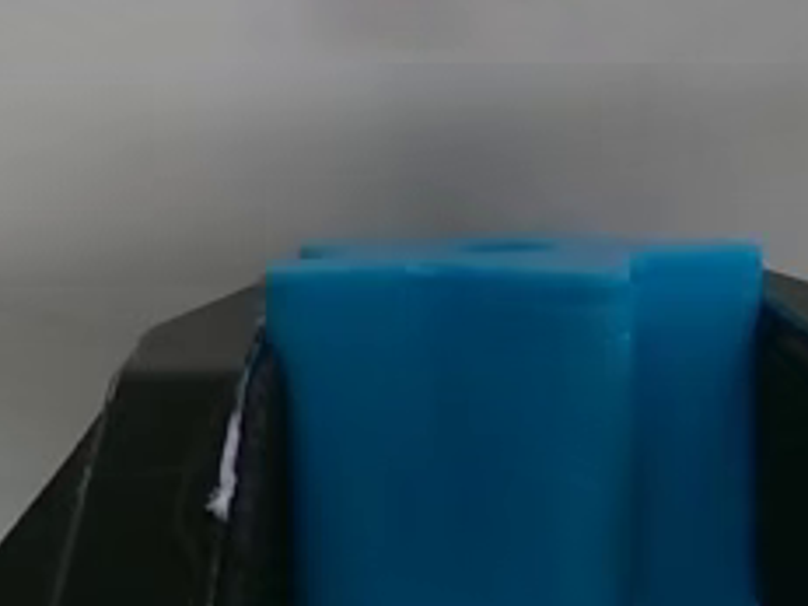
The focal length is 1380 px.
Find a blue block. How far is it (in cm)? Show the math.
Position in the image: (522, 415)
Edge pixels: (295, 498), (750, 507)
Apparent size = sqrt((750 - 295)^2 + (507 - 498)^2) = 455 px
Physical size ≈ 2.9 cm
Depth = focal length * physical size / apparent size = 1380 * 2.9 / 455 = 8.8 cm
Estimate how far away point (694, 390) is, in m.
0.086
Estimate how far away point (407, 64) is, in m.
0.111
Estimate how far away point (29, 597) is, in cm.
6.5
